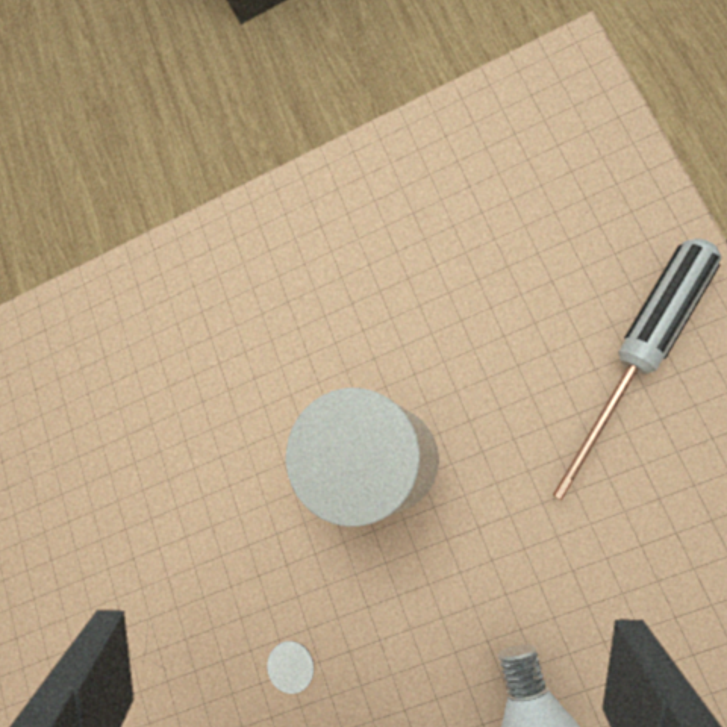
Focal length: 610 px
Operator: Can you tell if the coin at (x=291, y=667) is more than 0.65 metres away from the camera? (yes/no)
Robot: No
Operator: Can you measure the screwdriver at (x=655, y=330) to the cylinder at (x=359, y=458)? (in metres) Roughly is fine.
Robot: 0.14 metres
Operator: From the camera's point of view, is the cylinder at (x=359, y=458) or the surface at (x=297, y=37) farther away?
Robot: The surface at (x=297, y=37)
